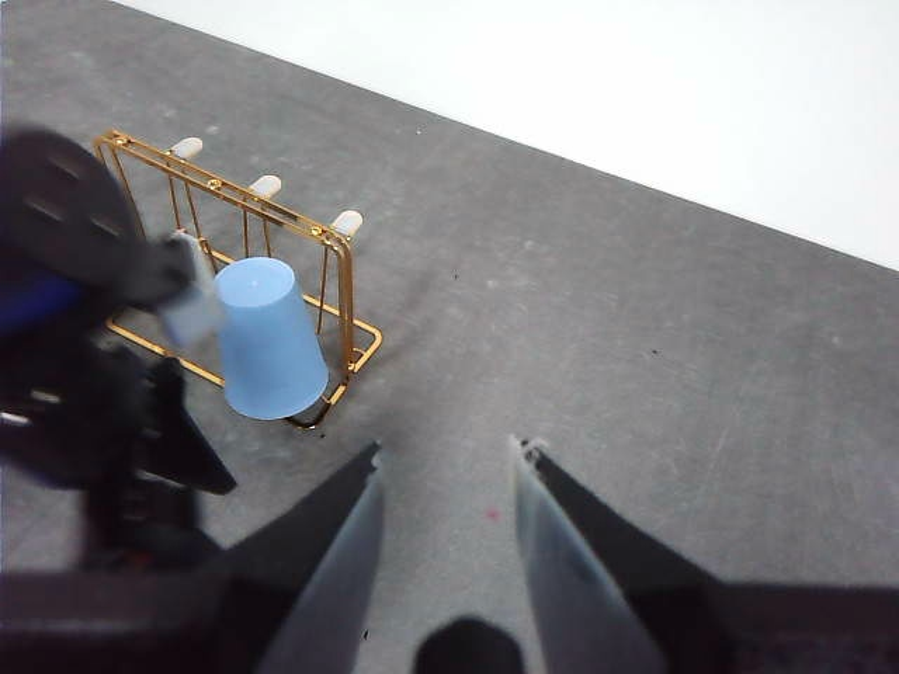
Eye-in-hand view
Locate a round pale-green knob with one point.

No round pale-green knob visible

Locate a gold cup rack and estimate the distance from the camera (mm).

(214, 186), 466 mm

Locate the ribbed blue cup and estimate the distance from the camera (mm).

(270, 341), 449 mm

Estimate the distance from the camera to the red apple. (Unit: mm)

Not found

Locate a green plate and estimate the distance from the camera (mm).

Can't see any green plate

